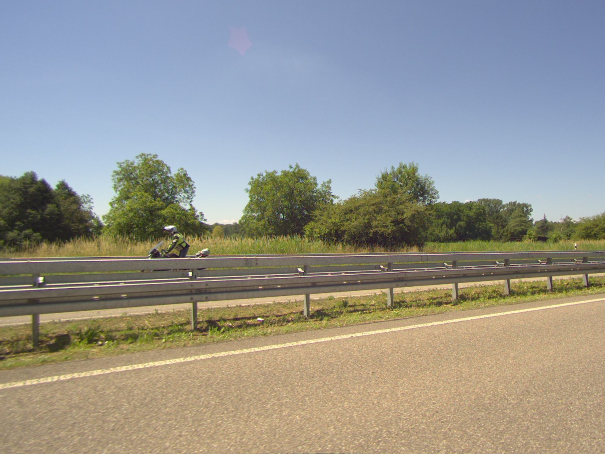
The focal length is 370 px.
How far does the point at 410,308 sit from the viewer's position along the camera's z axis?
280 inches

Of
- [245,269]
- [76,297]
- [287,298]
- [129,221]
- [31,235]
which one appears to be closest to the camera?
[76,297]

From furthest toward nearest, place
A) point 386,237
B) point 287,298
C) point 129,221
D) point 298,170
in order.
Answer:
1. point 298,170
2. point 129,221
3. point 386,237
4. point 287,298

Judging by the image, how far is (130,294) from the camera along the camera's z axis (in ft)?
17.6

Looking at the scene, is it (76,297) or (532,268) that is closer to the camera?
(76,297)

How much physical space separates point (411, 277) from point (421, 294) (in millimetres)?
1215

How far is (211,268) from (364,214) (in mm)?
23782

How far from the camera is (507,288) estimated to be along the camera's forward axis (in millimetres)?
9581

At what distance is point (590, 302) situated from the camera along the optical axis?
311 inches

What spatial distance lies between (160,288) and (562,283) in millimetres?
11203

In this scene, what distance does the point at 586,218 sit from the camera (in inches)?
2037

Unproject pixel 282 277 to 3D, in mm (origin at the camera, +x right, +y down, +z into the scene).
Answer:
(-326, 814, 6341)

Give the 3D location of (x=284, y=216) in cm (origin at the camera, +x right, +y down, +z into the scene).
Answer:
(-234, -130, 5086)

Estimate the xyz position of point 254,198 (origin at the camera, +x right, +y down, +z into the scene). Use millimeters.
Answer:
(-6431, -3684, 51173)

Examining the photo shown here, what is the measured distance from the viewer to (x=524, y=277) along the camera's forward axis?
11356 mm

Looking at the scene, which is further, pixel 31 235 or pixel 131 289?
pixel 31 235

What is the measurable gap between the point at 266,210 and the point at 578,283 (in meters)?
40.7

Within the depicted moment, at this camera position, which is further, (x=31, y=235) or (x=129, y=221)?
(x=31, y=235)

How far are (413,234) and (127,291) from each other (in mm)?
34043

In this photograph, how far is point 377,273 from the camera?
7.27m

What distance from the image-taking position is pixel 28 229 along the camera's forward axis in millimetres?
79245

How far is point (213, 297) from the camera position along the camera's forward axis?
585cm

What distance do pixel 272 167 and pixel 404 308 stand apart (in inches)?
1782
